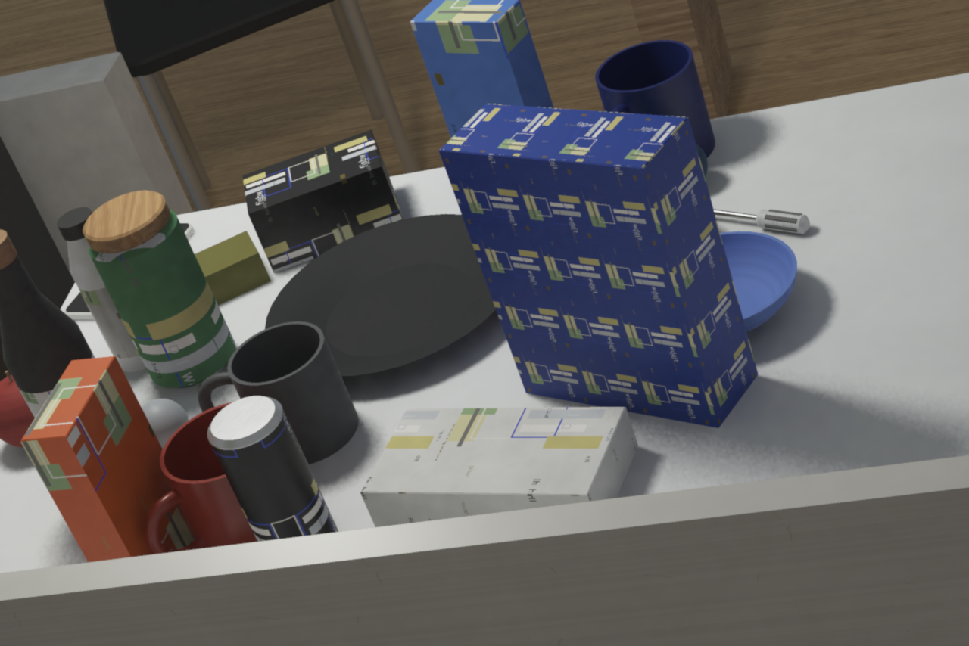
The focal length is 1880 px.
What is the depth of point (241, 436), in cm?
122.2
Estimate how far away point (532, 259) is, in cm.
129.8
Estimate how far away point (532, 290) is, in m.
1.32
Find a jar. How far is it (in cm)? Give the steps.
Location: (159, 289)
Edges: (117, 310), (201, 269)
Size in pixels = √((201 - 117)² + (310 - 269)²) = 93 px
Real size ≈ 7.4 cm
Distance = focal length · real size / size in pixels = 1880 · 7.4 / 93 = 149.6 cm
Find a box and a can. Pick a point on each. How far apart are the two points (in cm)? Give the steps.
Box: at (603, 259), depth ≈ 125.6 cm
Can: at (269, 470), depth ≈ 123.4 cm
Difference across the image ≈ 26.2 cm
Depth difference = 125.6 - 123.4 = 2.2 cm
Total distance = √(difference across the image² + depth difference²) = √(26.2² + 2.2²) = 26.3 cm
